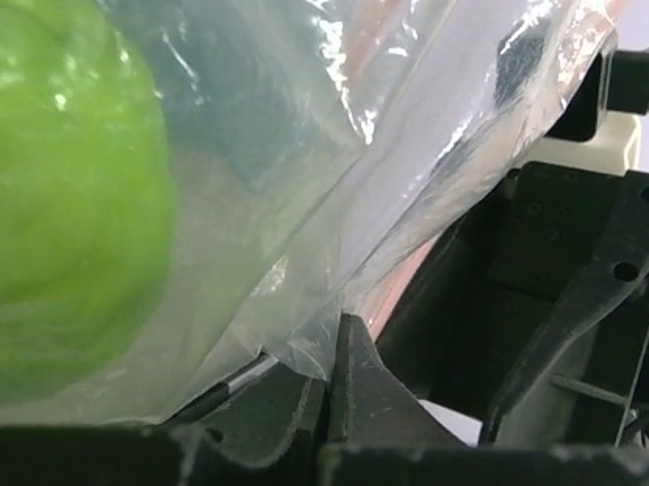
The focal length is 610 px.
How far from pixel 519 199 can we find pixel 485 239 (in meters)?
0.020

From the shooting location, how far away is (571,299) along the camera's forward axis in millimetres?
177

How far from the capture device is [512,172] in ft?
0.791

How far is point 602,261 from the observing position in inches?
7.38

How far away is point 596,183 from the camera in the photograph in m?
0.220

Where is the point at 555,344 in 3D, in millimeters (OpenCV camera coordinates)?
(63, 28, 162)

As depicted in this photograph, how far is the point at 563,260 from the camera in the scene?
0.718 feet

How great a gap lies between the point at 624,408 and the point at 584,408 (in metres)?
0.013

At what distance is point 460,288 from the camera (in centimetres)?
23.1

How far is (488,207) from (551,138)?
42mm

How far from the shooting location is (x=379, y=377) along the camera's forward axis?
0.329 ft

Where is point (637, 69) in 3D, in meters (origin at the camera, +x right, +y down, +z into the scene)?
(0.120, -0.066, 0.226)

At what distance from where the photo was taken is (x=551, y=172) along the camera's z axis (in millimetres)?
229

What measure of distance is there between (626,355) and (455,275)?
64 mm

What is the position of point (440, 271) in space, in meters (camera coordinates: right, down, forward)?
(0.041, 0.010, 0.213)

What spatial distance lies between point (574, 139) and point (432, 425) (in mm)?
196

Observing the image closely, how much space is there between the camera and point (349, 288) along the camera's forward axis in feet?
0.451
